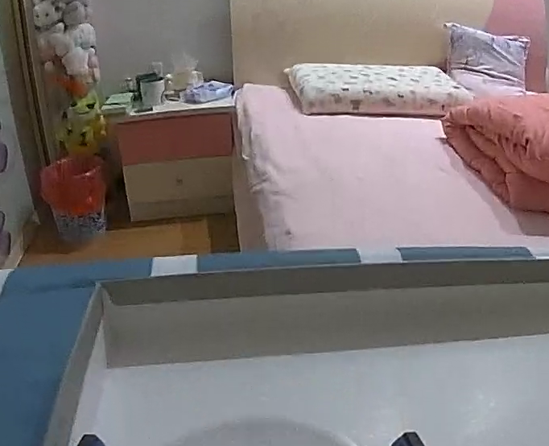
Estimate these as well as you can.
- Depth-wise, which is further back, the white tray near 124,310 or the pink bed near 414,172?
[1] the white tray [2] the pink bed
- [2]
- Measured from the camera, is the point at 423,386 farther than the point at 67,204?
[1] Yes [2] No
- [2]
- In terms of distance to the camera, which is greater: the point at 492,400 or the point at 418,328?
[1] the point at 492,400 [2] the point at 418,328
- [2]
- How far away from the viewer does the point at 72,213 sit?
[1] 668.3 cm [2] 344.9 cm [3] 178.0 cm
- [3]
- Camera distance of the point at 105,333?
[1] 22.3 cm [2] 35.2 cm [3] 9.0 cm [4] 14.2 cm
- [1]
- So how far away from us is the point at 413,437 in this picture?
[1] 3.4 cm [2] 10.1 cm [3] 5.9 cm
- [2]
